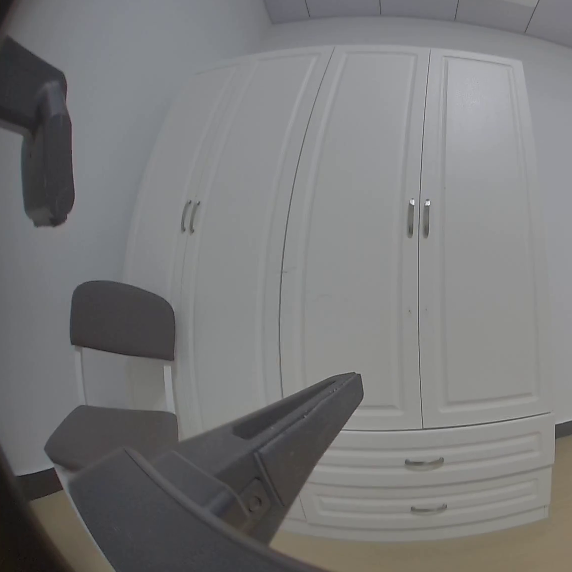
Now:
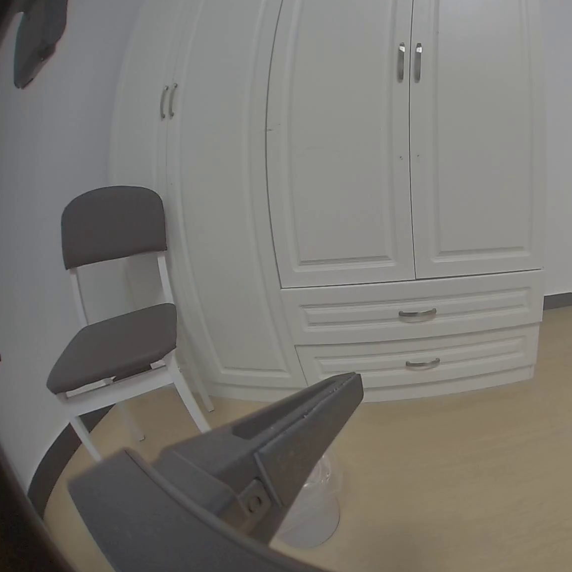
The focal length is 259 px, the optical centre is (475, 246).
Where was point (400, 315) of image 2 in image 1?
[406, 463]
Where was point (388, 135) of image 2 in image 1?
[398, 288]
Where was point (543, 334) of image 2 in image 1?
[556, 472]
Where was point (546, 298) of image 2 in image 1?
[558, 428]
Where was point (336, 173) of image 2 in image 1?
[346, 323]
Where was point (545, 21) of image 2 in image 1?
[540, 153]
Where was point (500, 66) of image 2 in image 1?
[502, 218]
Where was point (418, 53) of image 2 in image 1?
[426, 207]
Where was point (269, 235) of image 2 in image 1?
[277, 373]
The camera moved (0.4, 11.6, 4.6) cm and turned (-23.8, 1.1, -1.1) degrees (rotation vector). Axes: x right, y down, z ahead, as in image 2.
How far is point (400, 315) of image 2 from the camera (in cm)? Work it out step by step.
Same point in image 1: (406, 463)
Lens distortion: too large to triangulate
Depth by eye ≈ 72.0 cm
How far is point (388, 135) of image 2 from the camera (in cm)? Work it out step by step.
Same point in image 1: (398, 288)
Lens distortion: too large to triangulate
Depth by eye ≈ 63.0 cm
